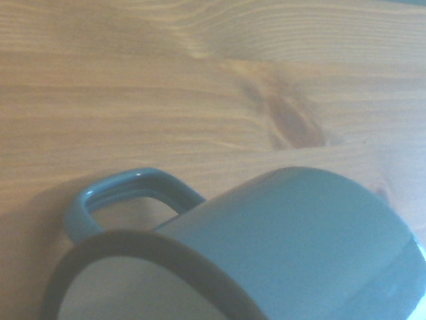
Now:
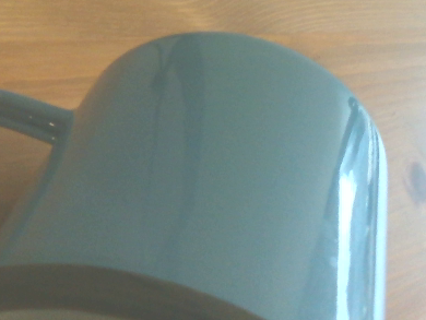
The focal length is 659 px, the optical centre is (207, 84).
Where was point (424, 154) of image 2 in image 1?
[390, 181]
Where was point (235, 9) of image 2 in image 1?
[225, 36]
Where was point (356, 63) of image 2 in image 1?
[335, 93]
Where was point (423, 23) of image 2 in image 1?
[405, 60]
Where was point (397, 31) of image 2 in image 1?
[378, 66]
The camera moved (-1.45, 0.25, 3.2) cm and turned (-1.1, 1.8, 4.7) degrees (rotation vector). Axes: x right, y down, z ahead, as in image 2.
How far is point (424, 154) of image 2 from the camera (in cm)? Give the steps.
In image 1: (390, 181)
Lens distortion: small
Corrected for the turn = (390, 181) rotated by (1.1, -1.8, -4.7) degrees = (374, 153)
Parallax in x = 374 − 424 = -50 px
Pixels from centre = 374 − 207 = 167 px
Depth = (focal length × move right − pixels from centre × move ahead) / parallax = (659 × (-1.45) − 167 × 3.2) / (-50) = (-955.55 − 534.4) / (-50) = -1489.95 / (-50) = 29.8 cm
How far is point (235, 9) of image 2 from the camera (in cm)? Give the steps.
In image 1: (225, 36)
Lens distortion: small
Corrected for the turn = (225, 36) rotated by (1.1, -1.8, -4.7) degrees = (200, 23)
Parallax in x = 200 − 235 = -35 px
Pixels from centre = 200 − 207 = -7 px
Depth = (focal length × move right − pixels from centre × move ahead) / parallax = (659 × (-1.45) − (-7) × 3.2) / (-35) = (-955.55 − (-22.4)) / (-35) = -933.15 / (-35) = 26.7 cm
